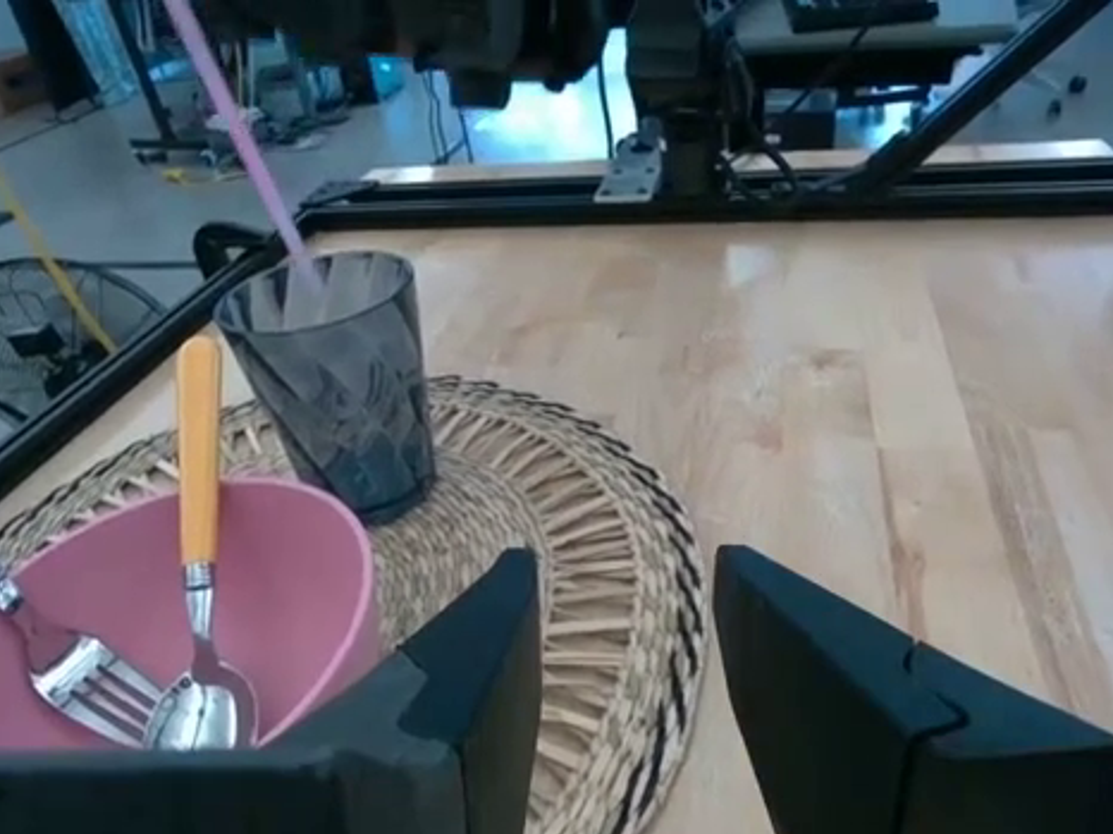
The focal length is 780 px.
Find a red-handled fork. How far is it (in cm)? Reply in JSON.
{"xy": [96, 689], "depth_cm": 28.3}
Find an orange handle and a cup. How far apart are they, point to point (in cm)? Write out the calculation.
Orange handle: at (201, 350), depth ≈ 31.5 cm
Cup: at (323, 335), depth ≈ 32.0 cm
Offset in the image plane ≈ 4.9 cm
Depth offset = 32.0 - 31.5 = 0.5 cm
Total distance = √(offset in the image plane² + depth offset²) = √(4.9² + 0.5²) = 4.9 cm
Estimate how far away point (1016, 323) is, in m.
0.478
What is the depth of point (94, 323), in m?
1.474
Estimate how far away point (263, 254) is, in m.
0.679
